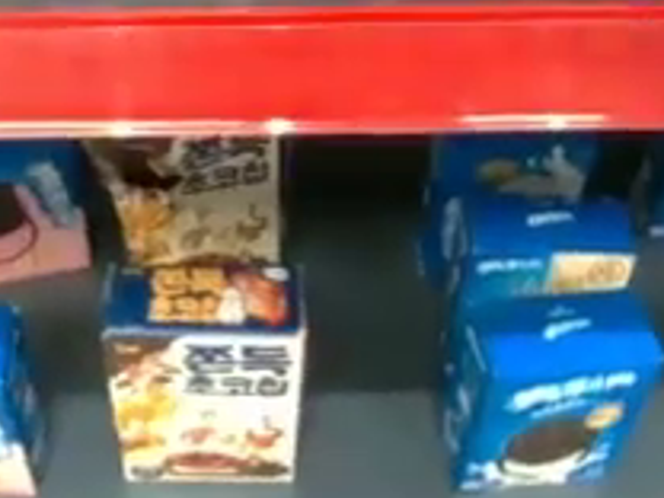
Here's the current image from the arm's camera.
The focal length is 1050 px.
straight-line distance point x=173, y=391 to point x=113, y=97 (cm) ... 31
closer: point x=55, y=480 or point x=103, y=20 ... point x=103, y=20
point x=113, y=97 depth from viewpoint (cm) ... 33
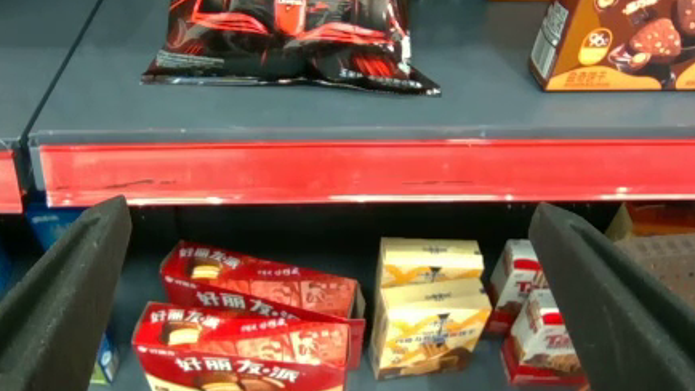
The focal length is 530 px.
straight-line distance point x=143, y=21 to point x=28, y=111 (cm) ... 15
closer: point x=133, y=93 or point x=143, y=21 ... point x=133, y=93
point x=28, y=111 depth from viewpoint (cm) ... 35
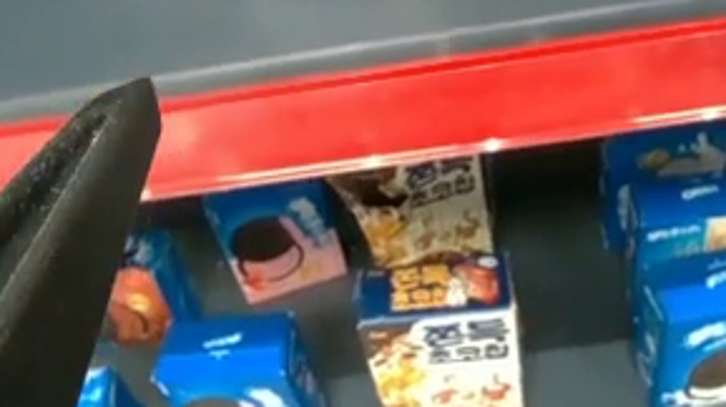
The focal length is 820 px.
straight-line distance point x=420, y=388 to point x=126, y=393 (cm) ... 24
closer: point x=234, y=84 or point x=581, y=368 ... point x=234, y=84
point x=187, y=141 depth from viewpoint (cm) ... 34
